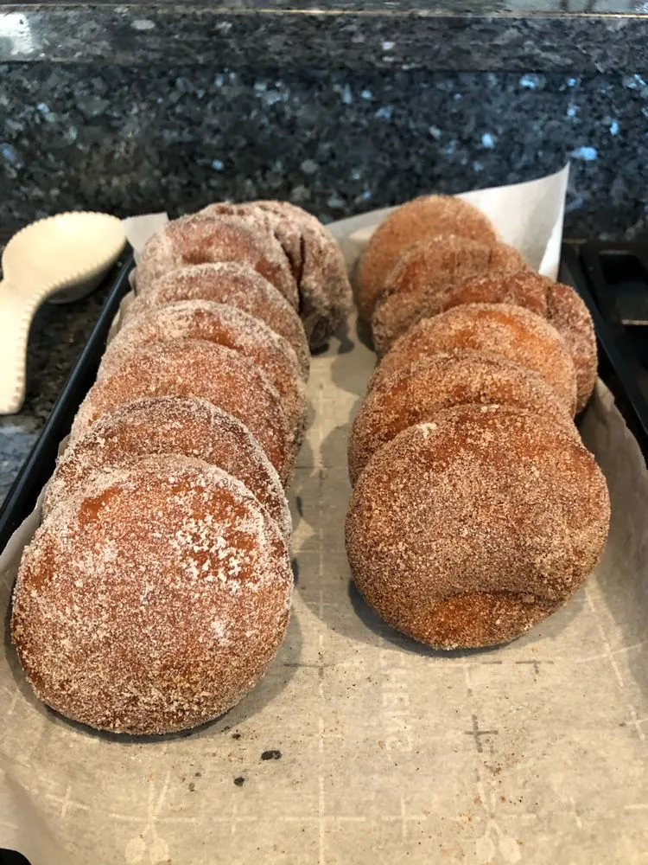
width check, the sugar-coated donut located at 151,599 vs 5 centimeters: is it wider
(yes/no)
Yes.
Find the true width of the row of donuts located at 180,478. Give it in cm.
7.8
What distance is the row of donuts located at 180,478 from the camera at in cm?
37.3
